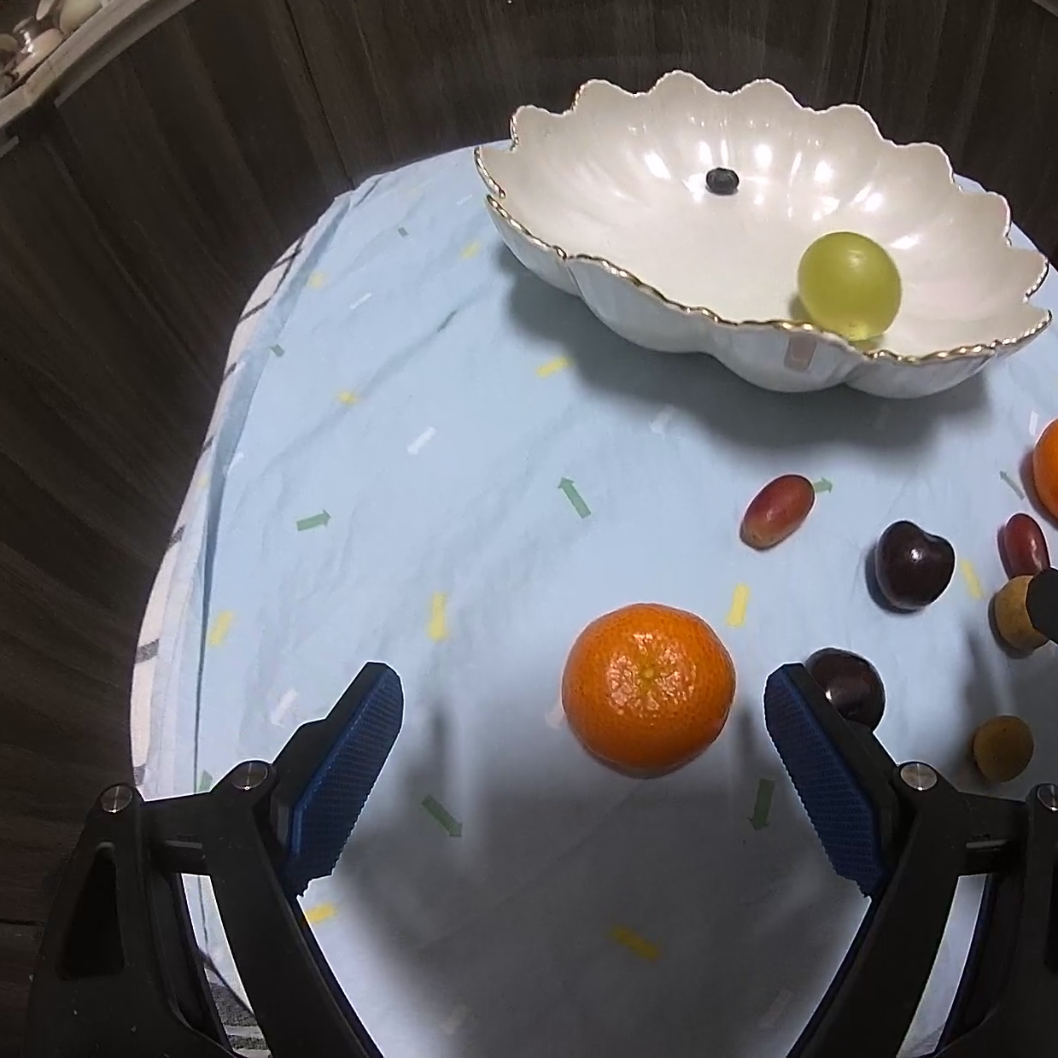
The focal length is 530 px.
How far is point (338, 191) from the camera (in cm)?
47.8
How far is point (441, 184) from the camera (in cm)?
31.3
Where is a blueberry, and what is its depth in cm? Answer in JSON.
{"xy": [724, 181], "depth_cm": 26.7}
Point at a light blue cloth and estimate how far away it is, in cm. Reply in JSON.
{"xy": [420, 393], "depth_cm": 21.3}
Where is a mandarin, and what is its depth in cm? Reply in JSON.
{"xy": [648, 681], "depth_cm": 12.4}
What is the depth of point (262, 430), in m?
0.210
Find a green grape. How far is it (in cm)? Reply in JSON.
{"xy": [847, 277], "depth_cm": 17.6}
